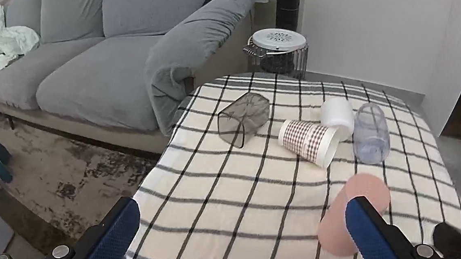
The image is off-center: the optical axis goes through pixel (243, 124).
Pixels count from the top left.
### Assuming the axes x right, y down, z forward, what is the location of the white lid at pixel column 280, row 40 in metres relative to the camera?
0.122, -0.284, 0.767

